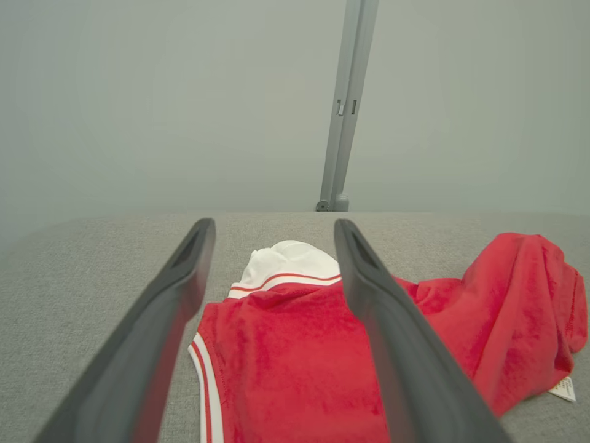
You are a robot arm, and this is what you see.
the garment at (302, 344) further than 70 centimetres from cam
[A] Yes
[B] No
B

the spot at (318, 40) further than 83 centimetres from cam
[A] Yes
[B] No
B

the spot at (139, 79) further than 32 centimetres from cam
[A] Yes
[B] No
A

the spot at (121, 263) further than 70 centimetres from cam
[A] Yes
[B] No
B

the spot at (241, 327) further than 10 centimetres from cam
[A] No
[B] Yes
B

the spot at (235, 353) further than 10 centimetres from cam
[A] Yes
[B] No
A

